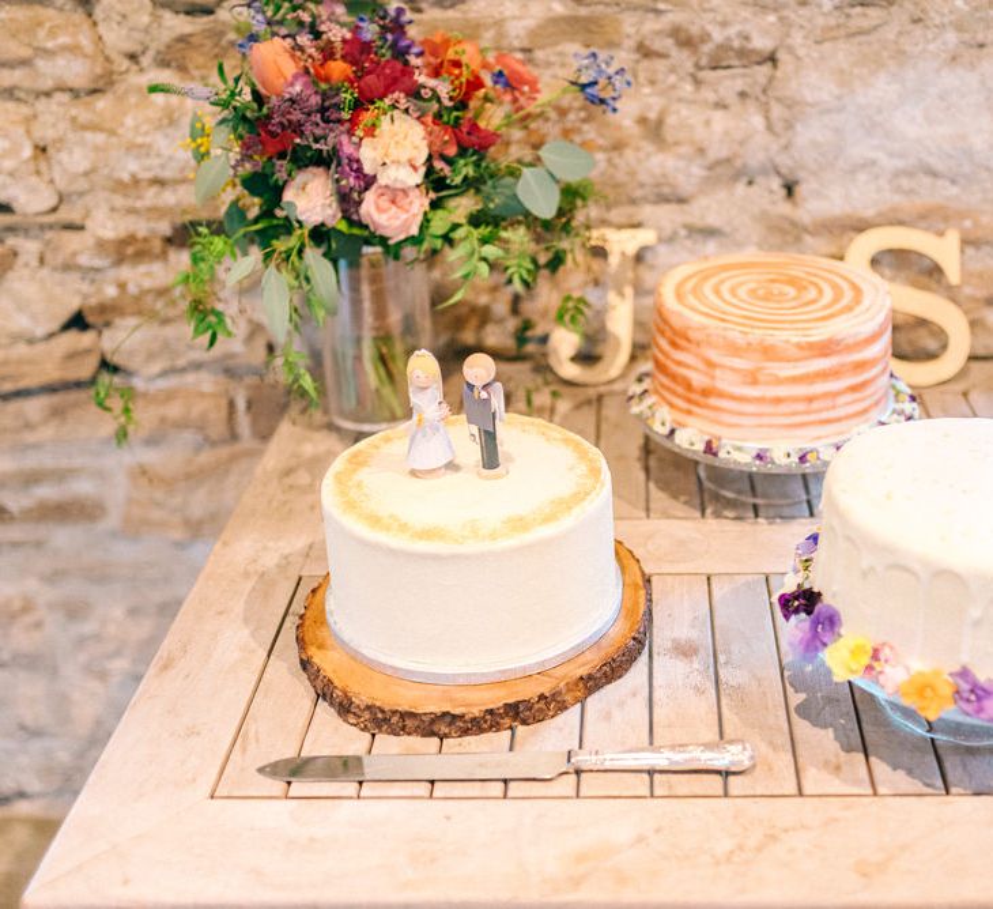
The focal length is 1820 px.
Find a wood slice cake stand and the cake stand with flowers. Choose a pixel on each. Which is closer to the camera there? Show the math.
Wood slice cake stand: at (471, 700), depth ≈ 136.4 cm
Cake stand with flowers: at (750, 453), depth ≈ 156.6 cm
Comparison: 136.4 < 156.6
Closer to the camera: wood slice cake stand
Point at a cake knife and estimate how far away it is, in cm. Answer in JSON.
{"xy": [512, 765], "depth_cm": 132.9}
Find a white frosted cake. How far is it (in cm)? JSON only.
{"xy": [471, 555], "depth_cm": 133.7}
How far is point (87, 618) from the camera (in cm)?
205.9
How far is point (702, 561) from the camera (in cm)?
154.7
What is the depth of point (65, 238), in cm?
187.2
